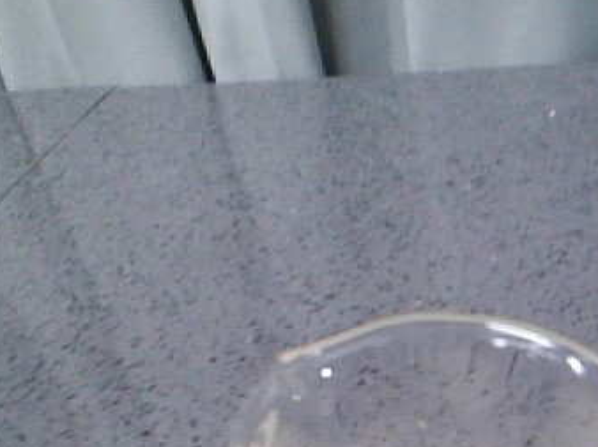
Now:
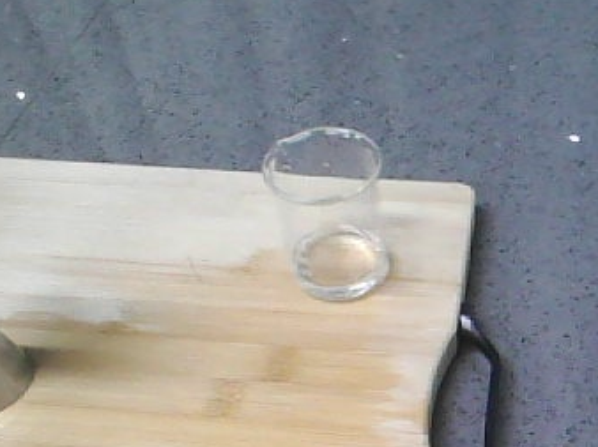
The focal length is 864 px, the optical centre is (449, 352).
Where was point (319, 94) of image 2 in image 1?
[351, 294]
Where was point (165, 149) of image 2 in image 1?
[71, 417]
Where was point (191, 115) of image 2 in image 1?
[128, 349]
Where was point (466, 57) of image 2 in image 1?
[589, 217]
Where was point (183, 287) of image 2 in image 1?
out of view
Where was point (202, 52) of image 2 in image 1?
[158, 241]
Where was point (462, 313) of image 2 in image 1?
out of view
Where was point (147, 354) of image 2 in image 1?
out of view
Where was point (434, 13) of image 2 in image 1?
[521, 157]
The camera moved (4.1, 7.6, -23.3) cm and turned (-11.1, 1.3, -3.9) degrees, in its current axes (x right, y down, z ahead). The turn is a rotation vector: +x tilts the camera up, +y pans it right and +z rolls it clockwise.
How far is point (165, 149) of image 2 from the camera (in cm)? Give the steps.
In image 1: (71, 417)
Lens distortion: small
Corrected for the turn = (71, 417) rotated by (11.1, -1.3, 3.9) degrees = (47, 222)
Disparity in x = 47 - 165 = -118 px
Pixels from centre = 47 - 449 = -402 px
Depth = (focal length * move right - pixels from centre * move ahead) / disparity = (864 * 4.1 - (-402) * (-23.3)) / (-118) = (3542.4 - 9366.6) / (-118) = -5824.2 / (-118) = 49.4 cm
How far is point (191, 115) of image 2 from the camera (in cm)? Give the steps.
In image 1: (128, 349)
Lens distortion: small
Corrected for the turn = (128, 349) rotated by (11.1, -1.3, 3.9) degrees = (105, 155)
Disparity in x = 105 - 191 = -86 px
Pixels from centre = 105 - 449 = -344 px
Depth = (focal length * move right - pixels from centre * move ahead) / disparity = (864 * 4.1 - (-344) * (-23.3)) / (-86) = (3542.4 - 8015.2) / (-86) = -4472.8 / (-86) = 52.0 cm
